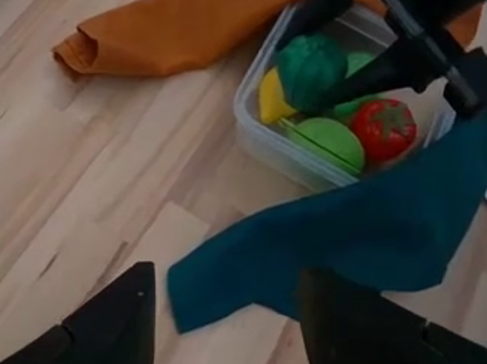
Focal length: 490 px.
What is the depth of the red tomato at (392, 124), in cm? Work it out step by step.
Real size ≈ 4.9 cm
Endpoints: (360, 141), (411, 115)
Size in the image = √((411 - 360)² + (141 - 115)²) = 57 px
Depth = focal length · real size / size in the image = 490 · 4.9 / 57 = 42.1 cm
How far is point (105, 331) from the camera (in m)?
0.072
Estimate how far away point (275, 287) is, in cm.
39.3
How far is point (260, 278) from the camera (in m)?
0.389
